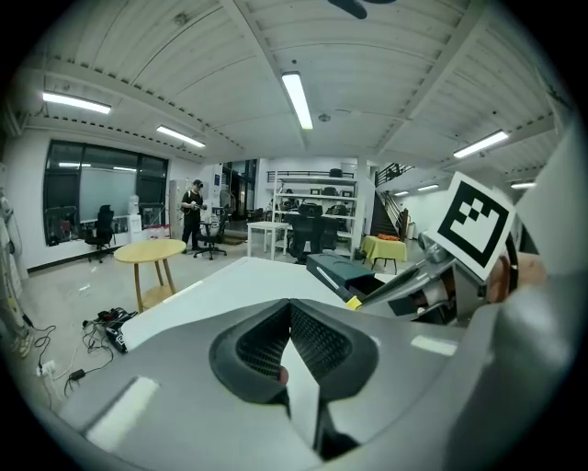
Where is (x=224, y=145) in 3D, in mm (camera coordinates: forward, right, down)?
(3372, -1870, -2513)

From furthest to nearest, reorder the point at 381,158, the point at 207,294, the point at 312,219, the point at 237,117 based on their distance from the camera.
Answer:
the point at 381,158 > the point at 237,117 > the point at 312,219 > the point at 207,294

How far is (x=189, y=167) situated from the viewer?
3924mm

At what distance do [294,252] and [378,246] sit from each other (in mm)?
1547

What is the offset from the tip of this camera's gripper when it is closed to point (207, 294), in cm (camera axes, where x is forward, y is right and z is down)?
(25.2, -25.7, 13.2)

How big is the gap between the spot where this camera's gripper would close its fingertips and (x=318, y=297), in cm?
34.0

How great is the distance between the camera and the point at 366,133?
2451 mm

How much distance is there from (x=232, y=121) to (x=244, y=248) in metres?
2.973

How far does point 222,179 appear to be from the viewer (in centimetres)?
524.8

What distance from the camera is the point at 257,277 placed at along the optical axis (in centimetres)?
51.3

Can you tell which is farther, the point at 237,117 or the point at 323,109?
the point at 237,117

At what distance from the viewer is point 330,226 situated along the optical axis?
251.0 centimetres

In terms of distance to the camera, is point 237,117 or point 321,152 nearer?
point 237,117

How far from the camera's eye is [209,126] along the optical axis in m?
2.394

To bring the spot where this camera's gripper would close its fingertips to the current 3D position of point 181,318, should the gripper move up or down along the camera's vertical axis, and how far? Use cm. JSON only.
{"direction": "down", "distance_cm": 15.1}

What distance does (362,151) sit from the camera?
3.095 metres

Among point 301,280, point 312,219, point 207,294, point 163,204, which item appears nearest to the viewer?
point 207,294

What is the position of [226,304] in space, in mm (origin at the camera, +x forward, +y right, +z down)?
(339, -175, 195)

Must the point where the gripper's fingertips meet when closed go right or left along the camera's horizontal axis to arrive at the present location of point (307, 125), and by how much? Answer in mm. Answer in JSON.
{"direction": "right", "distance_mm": 288}

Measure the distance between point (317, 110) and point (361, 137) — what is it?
4.430 feet

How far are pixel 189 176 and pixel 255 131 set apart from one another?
2.933 metres

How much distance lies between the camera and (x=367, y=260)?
3097mm

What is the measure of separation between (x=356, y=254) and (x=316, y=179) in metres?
2.050

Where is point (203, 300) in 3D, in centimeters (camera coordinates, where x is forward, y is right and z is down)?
(33.4, -24.5, 19.0)

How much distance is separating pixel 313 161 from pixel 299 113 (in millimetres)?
3848

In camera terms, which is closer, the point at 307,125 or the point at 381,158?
the point at 307,125

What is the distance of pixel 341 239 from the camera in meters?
3.756
